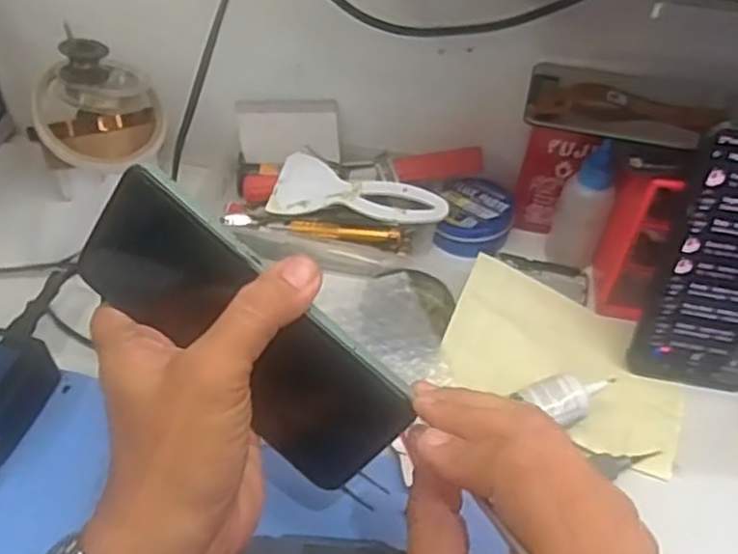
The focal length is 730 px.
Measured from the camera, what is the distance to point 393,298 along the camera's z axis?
47.4 cm

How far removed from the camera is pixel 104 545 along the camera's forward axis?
272 millimetres

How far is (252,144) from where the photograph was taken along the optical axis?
1.835 ft

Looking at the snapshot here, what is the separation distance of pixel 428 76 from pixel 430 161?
6.0 cm

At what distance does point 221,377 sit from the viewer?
0.912 ft

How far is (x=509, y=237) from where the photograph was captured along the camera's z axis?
0.551 metres

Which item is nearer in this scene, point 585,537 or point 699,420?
point 585,537

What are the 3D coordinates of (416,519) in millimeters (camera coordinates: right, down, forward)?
(18, 92, 276)

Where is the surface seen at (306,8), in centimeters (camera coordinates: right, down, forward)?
(-4.3, -18.4, 50.2)

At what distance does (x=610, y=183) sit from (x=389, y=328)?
0.177 metres

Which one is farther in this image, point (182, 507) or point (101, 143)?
point (101, 143)

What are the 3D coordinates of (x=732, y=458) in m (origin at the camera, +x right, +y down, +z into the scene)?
(0.214, 0.107, 0.430)

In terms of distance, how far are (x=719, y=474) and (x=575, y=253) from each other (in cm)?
17.0

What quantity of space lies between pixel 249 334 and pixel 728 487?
301mm

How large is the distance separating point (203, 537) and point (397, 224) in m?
0.283

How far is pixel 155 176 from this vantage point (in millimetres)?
312

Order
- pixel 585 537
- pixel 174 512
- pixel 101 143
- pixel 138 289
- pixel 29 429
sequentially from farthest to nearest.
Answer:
1. pixel 101 143
2. pixel 29 429
3. pixel 138 289
4. pixel 174 512
5. pixel 585 537

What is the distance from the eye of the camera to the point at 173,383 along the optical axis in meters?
0.286

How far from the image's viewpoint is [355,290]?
1.562 feet

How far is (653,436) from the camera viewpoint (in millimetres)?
435

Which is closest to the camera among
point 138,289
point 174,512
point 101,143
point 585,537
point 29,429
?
point 585,537

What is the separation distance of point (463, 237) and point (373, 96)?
4.80 inches

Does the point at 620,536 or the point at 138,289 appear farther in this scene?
the point at 138,289
